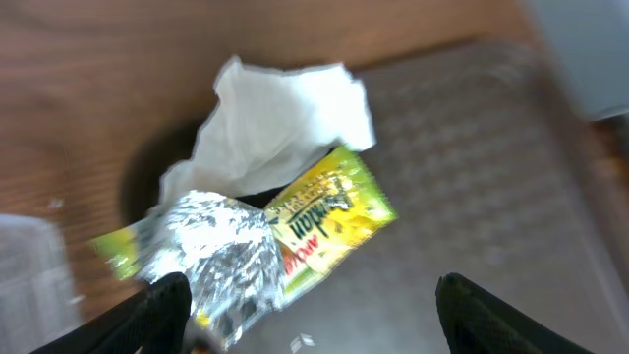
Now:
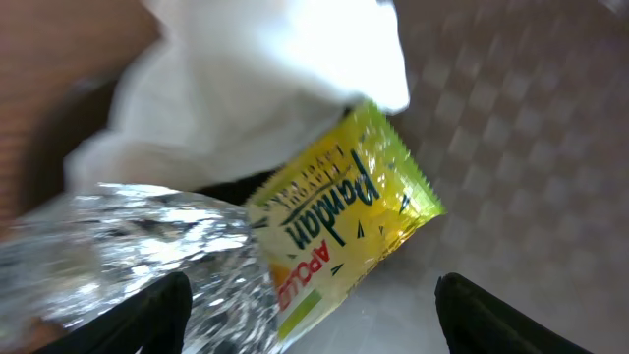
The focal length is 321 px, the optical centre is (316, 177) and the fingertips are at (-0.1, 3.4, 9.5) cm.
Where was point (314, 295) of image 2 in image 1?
[308, 270]
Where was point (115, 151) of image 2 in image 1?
[188, 173]
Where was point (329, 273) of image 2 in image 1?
[318, 256]
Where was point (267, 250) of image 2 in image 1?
[278, 239]
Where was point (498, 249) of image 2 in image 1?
[435, 244]
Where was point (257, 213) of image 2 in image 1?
[271, 215]
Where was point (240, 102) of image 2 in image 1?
[263, 142]
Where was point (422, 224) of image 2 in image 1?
[382, 226]
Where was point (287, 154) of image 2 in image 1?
[291, 177]
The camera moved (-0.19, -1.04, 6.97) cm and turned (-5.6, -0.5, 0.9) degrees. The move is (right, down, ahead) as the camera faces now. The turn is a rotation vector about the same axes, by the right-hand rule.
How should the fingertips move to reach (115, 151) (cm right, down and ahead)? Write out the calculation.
Match in image 1: (188, 173)
Lens distortion: small
Corrected for the turn = (188, 173) rotated by (5.6, 0.5, -0.9) degrees = (190, 144)
Disparity in x = 190 - 115 = 75 px
Pixels from centre = 190 - 316 = -126 px
Depth = (focal length × move right - pixels from centre × move ahead) / disparity = (321 × (-0.19) - (-126) × 6.97) / 75 = (-60.99 - (-878.22)) / 75 = 817.23 / 75 = 10.9 cm
Right of the camera = (x - centre x) × depth / focal length = (115 - 316) × 10.9 / 321 = -6.8 cm
Down from the camera = (y - centre y) × depth / focal length = (151 - 177) × 10.9 / 321 = -0.9 cm
From the fingertips = (right, down, depth) - fingertips = (-6.8, -0.9, 10.9) - (-0.1, 3.4, 9.5) = (-6.7, -4.3, 1.4) cm
Between the fingers? no
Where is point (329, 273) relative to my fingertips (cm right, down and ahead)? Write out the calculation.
Match in image 1: (318, 256)
Lens distortion: small
Corrected for the turn = (318, 256) rotated by (5.6, 0.5, -0.9) degrees = (322, 223)
Disparity in y = 223 - 273 = -50 px
Pixels from centre = 223 - 177 = 46 px
Depth = (focal length × move down - pixels from centre × move ahead) / disparity = (321 × (-1.04) - 46 × 6.97) / (-50) = (-333.84 - 320.62) / (-50) = -654.46 / (-50) = 13.1 cm
Right of the camera = (x - centre x) × depth / focal length = (329 - 316) × 13.1 / 321 = 0.5 cm
Down from the camera = (y - centre y) × depth / focal length = (273 - 177) × 13.1 / 321 = 3.9 cm
From the fingertips = (right, down, depth) - fingertips = (0.5, 3.9, 13.1) - (-0.1, 3.4, 9.5) = (0.6, 0.5, 3.6) cm
Between the fingers? no
